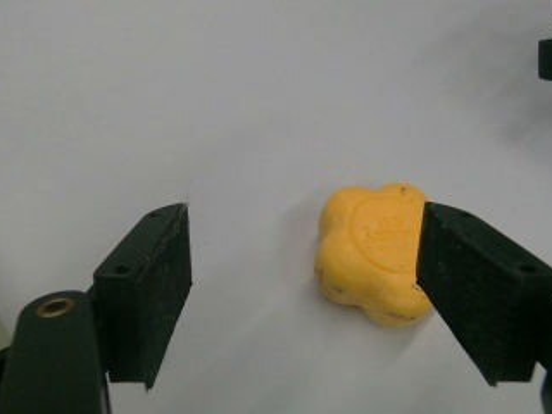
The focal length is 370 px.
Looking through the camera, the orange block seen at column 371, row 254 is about 6 in away.
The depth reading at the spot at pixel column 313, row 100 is 10 in.
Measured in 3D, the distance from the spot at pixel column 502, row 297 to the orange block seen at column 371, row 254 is 3 in.
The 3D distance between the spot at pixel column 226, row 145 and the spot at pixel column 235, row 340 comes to 5 in.
